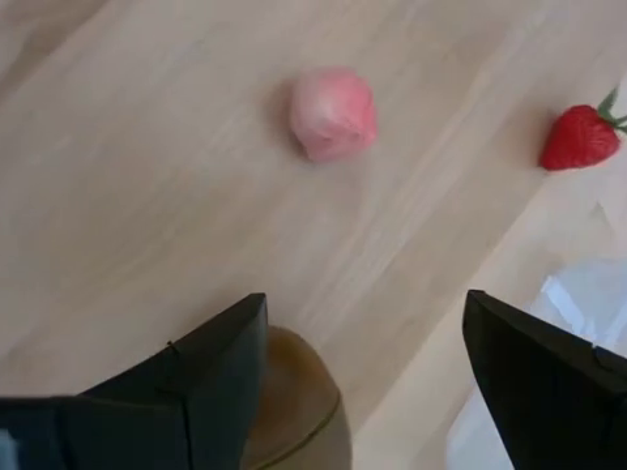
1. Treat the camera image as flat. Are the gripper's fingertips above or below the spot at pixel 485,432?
above
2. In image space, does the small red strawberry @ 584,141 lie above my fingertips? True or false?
true
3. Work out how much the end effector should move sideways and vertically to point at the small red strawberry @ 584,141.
115 mm right, 28 mm up
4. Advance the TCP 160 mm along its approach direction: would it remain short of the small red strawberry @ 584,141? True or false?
false
